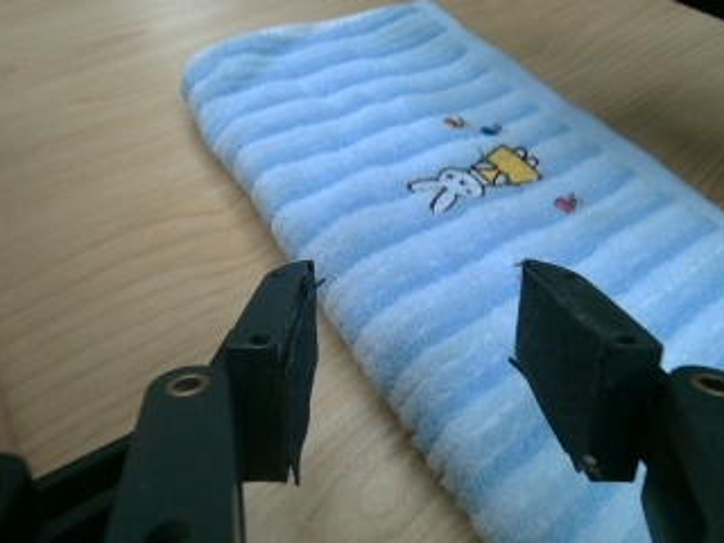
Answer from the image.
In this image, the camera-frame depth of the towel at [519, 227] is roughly 17.5 cm.
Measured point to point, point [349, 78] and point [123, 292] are 13.8 cm apart.
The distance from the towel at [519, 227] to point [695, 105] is 16.0 cm.
